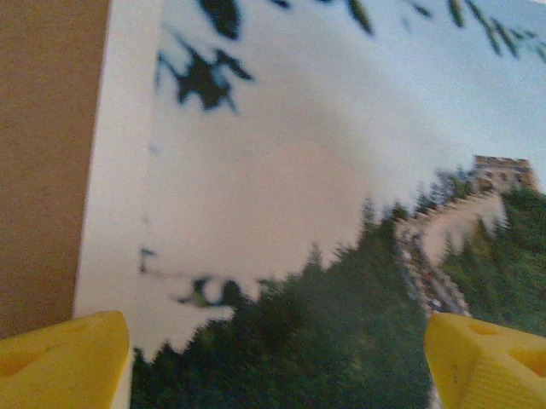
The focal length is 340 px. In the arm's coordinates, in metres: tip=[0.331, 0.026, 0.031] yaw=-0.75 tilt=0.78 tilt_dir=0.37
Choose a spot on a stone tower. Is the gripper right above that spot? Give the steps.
Stone tower: pixel (503, 175)
Where the gripper would land: (248, 321)
Error right in the picture ≈ 0.143 m
Error up in the picture ≈ 0.070 m
Picture right, in the arm's axes = (cos(yaw), sin(yaw)) = (cos(-0.75), sin(-0.75)) = (0.732, -0.682)
Picture up, in the arm's axes = (-sin(yaw), cos(yaw)) = (0.682, 0.732)
Move = error right * picture right + error up * picture up = 0.143 * (0.732, -0.682) + 0.070 * (0.682, 0.732) = (0.152, -0.046) m
New position = tip + move = (0.331, 0.026) + (0.152, -0.046) = (0.483, -0.020) m
Distance to move = sqrt(0.152^2 + (-0.046)^2) = 0.159 m
Lined up (within 0.02 m)? 0.159 >= 0.02, so no
